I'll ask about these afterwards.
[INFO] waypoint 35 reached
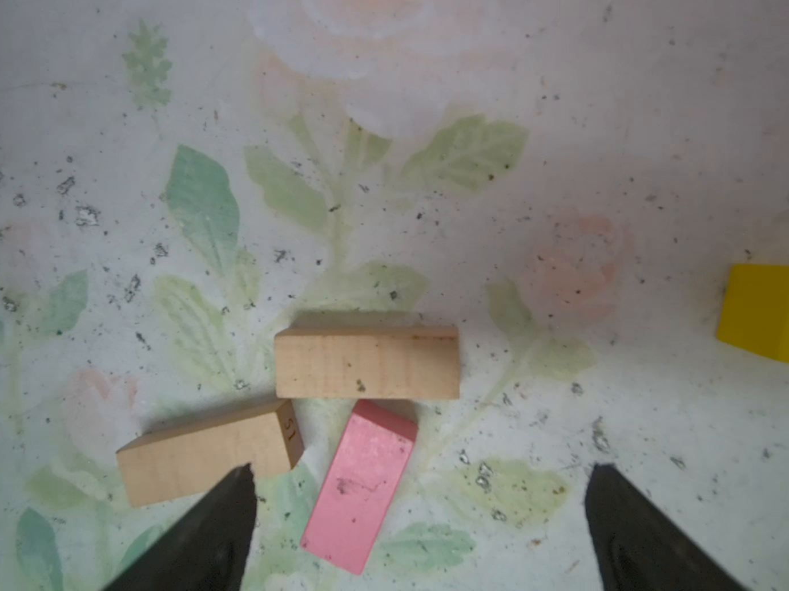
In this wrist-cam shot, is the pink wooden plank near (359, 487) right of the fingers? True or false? False
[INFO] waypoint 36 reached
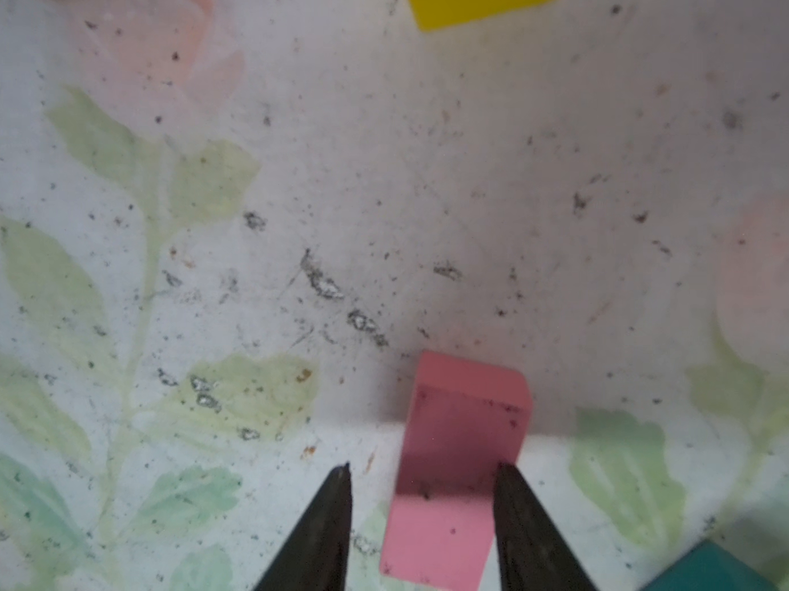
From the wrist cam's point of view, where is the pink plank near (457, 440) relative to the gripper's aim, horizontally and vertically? 1.0 cm right / 1.1 cm up
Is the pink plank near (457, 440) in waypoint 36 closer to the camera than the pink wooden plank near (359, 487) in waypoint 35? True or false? True
